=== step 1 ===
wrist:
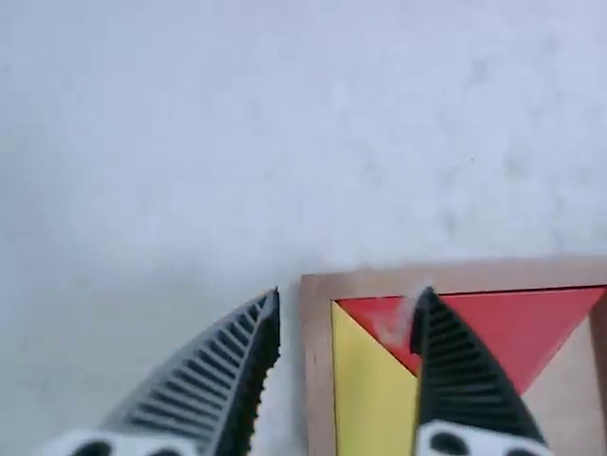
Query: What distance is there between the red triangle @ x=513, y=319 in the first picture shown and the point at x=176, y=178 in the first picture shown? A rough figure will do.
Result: 13 centimeters
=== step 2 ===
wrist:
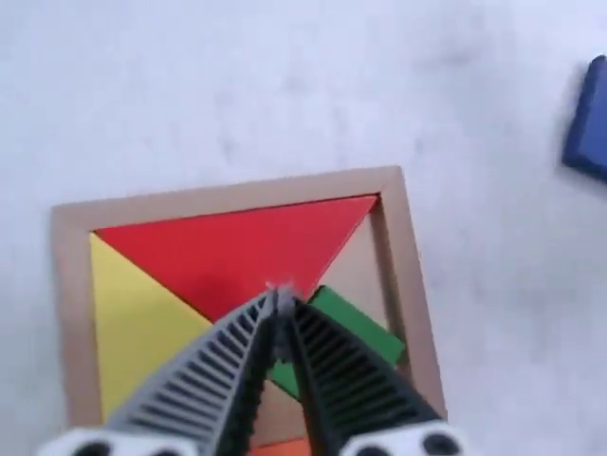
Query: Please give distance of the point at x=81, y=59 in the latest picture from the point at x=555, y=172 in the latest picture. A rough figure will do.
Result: 18 centimeters
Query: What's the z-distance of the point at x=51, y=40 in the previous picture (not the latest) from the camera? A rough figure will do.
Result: 18 centimeters
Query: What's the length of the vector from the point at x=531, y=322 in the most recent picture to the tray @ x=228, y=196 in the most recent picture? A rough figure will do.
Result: 12 centimeters
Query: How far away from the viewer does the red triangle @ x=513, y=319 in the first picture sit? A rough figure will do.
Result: 15 centimeters
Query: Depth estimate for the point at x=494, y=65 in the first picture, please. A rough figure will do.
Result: 17 centimeters
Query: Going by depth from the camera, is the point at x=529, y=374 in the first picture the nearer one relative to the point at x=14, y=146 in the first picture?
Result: Yes
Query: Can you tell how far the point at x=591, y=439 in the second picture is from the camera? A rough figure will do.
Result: 16 centimeters
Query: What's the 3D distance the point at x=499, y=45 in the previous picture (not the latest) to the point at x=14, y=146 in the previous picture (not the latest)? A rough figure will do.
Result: 20 centimeters
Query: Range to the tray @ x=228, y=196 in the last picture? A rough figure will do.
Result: 14 centimeters
